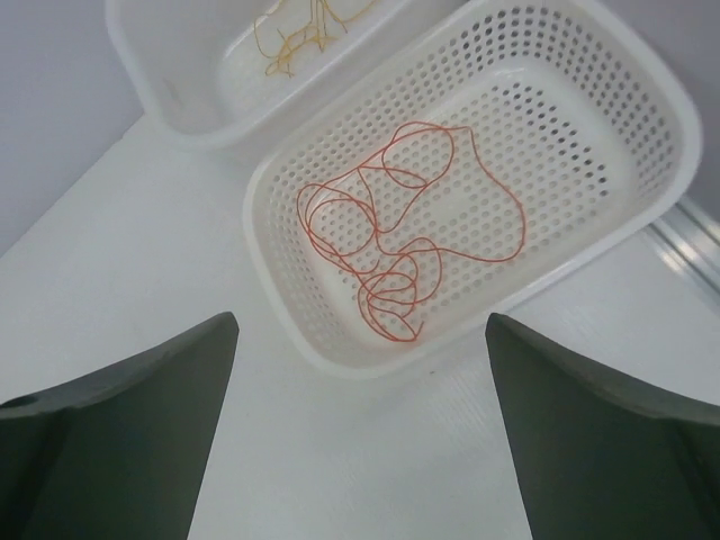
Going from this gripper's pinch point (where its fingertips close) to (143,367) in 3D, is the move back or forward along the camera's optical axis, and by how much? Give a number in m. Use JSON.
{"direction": "back", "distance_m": 0.054}

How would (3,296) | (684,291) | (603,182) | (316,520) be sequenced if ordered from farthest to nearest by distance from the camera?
(3,296), (316,520), (603,182), (684,291)

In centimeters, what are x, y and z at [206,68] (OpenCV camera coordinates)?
(-19.9, -26.7, 56.0)

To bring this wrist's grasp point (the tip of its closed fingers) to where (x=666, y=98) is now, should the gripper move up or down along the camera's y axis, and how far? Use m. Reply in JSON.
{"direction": "up", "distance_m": 0.146}

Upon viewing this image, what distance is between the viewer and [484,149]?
17.29 inches

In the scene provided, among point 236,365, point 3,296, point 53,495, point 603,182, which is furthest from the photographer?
point 3,296

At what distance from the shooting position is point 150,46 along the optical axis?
0.48 m

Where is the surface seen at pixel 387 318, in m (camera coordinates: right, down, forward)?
(0.027, 0.044, 0.446)

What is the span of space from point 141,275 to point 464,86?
1.515 ft

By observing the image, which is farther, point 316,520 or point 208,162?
point 208,162

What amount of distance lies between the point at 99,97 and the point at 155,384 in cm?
62.1

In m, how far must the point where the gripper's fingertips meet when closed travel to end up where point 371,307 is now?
0.30

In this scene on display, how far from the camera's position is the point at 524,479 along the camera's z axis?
4.59 inches

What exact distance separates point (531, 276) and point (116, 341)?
1.700ft

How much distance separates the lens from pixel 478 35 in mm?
409

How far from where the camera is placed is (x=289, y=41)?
54.8 centimetres

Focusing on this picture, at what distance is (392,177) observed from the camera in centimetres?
46.6

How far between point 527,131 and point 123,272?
531 millimetres

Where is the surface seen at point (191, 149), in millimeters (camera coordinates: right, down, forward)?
(-150, -113, 388)

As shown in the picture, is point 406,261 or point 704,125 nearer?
point 704,125

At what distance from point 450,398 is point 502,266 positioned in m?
0.14

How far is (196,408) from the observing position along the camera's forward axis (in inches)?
4.54

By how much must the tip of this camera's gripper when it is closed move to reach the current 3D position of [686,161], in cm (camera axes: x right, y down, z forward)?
(22.9, -9.8, 15.4)

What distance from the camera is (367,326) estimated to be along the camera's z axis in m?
0.45

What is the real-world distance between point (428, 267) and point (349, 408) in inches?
6.49

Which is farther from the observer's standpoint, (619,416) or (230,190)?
(230,190)

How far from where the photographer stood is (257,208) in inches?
16.90
